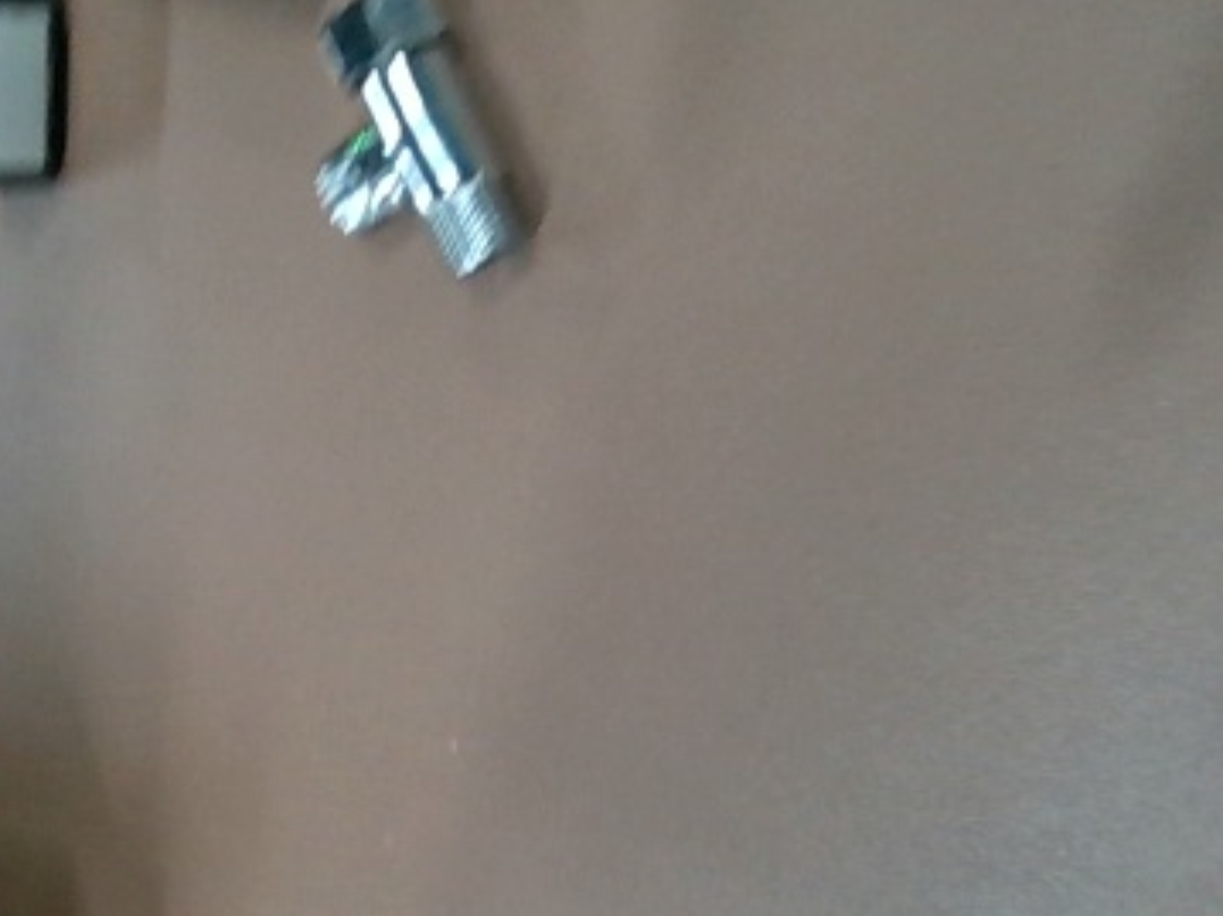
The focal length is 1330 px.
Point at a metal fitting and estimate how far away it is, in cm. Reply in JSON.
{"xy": [424, 154], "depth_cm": 26.8}
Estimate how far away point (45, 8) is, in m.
0.325
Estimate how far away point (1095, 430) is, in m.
0.235
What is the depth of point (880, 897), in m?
0.291
